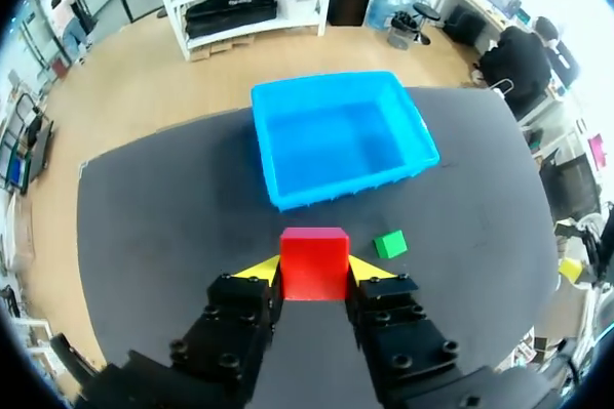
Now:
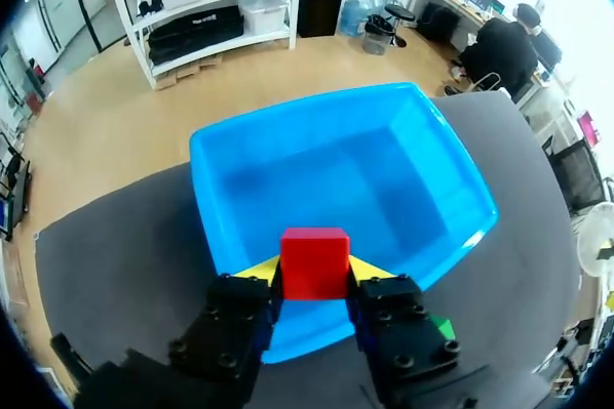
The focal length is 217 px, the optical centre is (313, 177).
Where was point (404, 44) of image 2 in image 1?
[428, 42]
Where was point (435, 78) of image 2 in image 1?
[455, 78]
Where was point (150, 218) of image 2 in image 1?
[208, 142]
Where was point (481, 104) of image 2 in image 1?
[467, 96]
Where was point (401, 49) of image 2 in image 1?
[425, 47]
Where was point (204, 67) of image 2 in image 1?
[237, 44]
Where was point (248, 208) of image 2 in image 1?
[278, 137]
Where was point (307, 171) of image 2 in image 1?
[317, 121]
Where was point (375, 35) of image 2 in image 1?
[399, 30]
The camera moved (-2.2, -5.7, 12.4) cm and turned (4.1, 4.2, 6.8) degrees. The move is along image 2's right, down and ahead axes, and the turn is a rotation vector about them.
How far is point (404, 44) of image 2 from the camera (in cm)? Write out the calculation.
Match in image 1: (428, 42)
Lens distortion: too large to triangulate
Depth ≈ 169.6 cm
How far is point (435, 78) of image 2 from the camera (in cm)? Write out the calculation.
Match in image 1: (455, 78)
Lens distortion: too large to triangulate
Depth ≈ 156.3 cm
